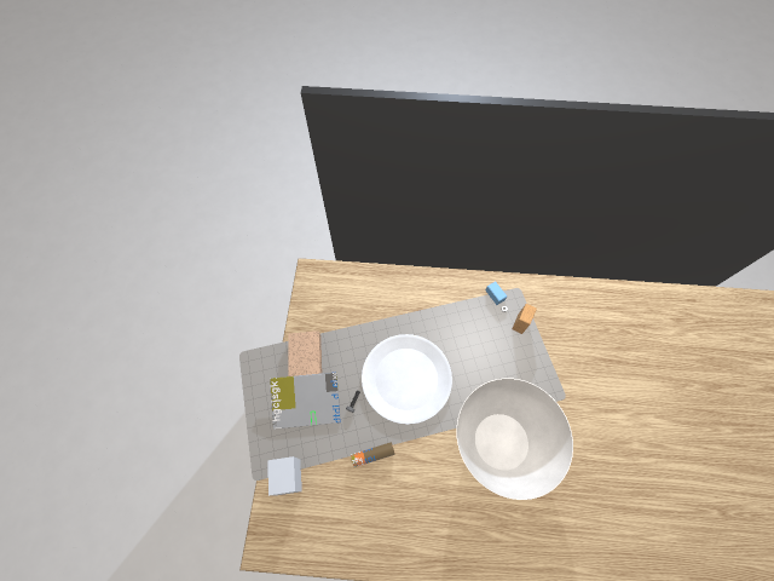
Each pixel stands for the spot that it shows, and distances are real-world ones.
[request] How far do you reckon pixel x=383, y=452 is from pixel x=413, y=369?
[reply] about 0.151 m
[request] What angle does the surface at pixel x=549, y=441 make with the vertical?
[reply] about 31 deg
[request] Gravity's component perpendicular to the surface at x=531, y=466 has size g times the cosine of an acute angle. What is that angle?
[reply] about 55 deg
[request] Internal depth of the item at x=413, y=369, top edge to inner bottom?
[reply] about 0.009 m
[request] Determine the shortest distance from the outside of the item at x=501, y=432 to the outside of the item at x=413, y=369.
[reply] about 0.048 m
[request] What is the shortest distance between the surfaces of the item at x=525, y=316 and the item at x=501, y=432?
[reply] about 0.117 m
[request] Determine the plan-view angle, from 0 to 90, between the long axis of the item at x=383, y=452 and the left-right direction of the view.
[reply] about 17 deg
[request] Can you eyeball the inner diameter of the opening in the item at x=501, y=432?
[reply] about 0.174 m
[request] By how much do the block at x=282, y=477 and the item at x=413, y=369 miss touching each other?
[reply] about 0.144 m
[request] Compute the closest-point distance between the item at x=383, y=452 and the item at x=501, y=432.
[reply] about 0.109 m
